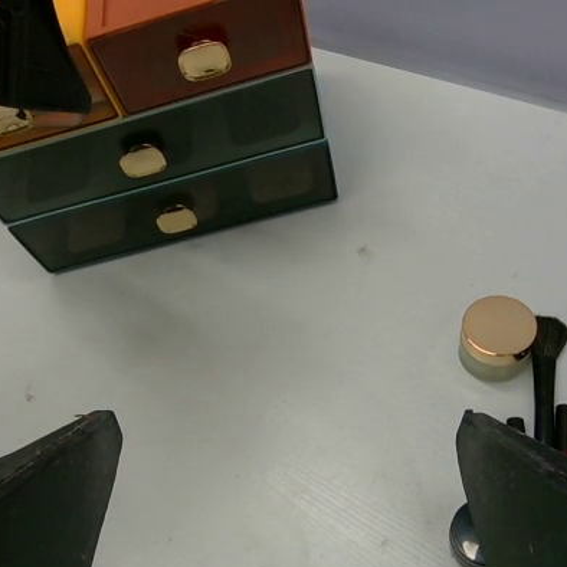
Could you tell me how far to the left or right the gold-lidded jar located at (498, 324) is from the fingers? -> right by 164 millimeters
Along the line the hand is pointing, how far ahead of the fingertips does the gold-lidded jar located at (498, 324) lie? -> 217 millimeters
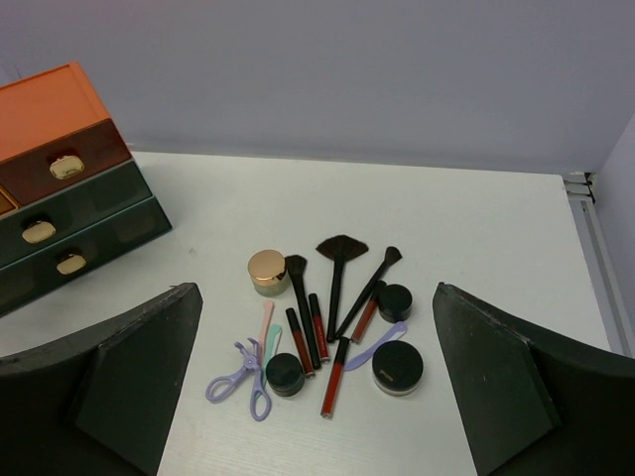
Could you tell me how far to the left or right the gold-lidded jar located at (265, 267) is from the fingers? -> left by 72 millimeters
Along the line the hand is pointing, how far ahead of the fingertips does the gold-lidded jar located at (265, 267) lie? -> 257 millimeters
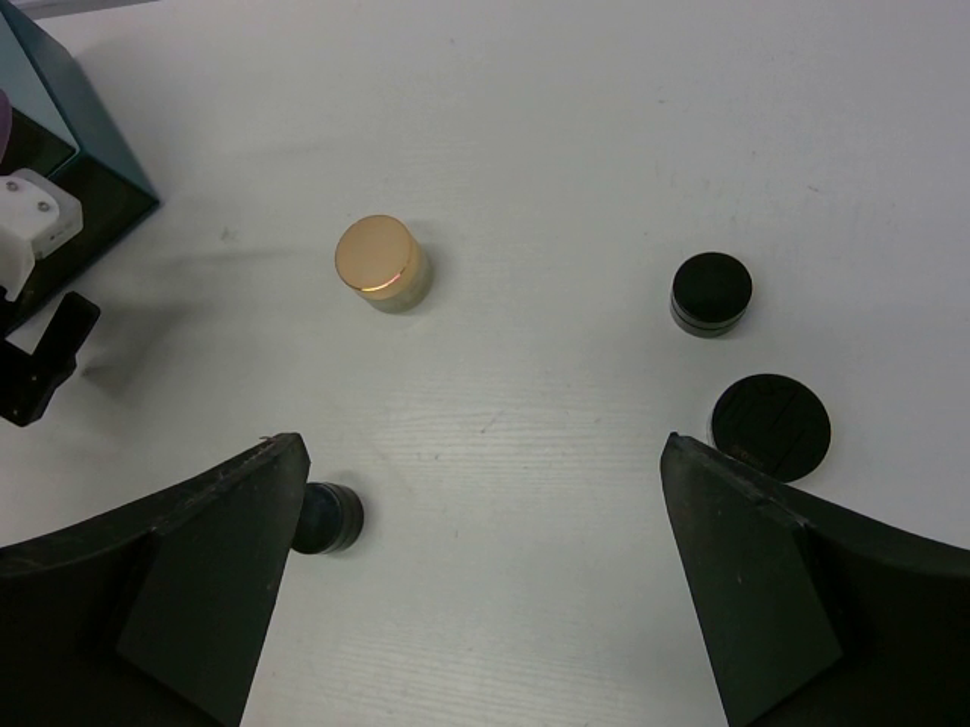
Could you tell me how far to the left or right the gold-lidded jar located at (382, 264) is from the fingers? -> left by 65 millimeters
Along the line the hand is pointing, how far ahead of the fingertips does the gold-lidded jar located at (382, 264) lie? -> 224 millimeters
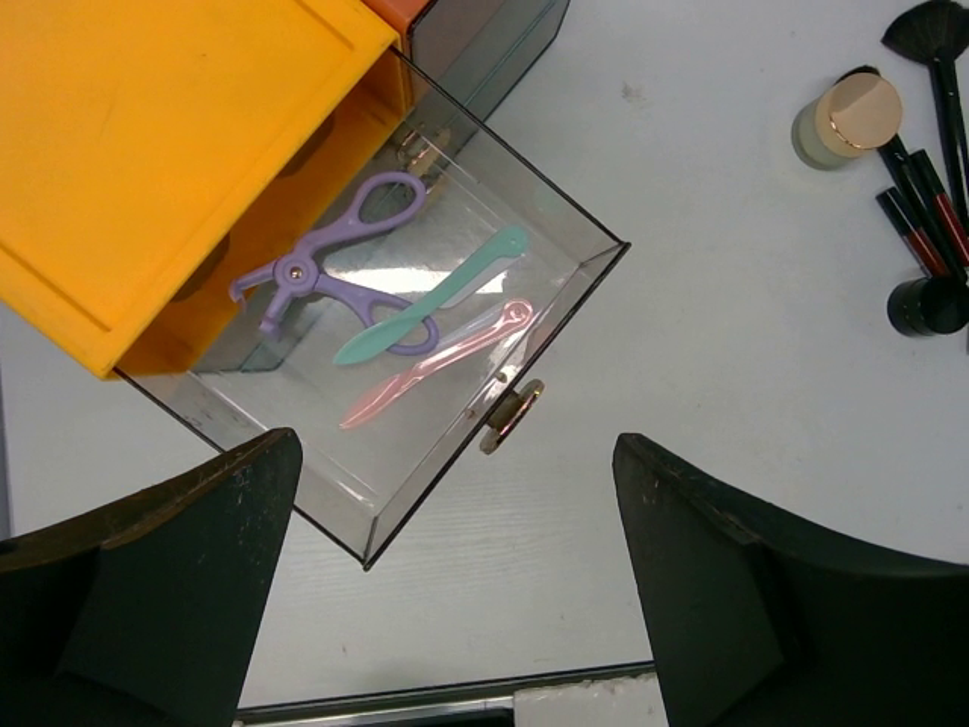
Could you tell me how far to the left or right the gold-lidded jar located at (856, 114) is from the fingers? -> right by 272 millimeters
Along the line the hand is pointing, how far ahead of the fingertips does the gold-lidded jar located at (856, 114) lie? -> 326 millimeters
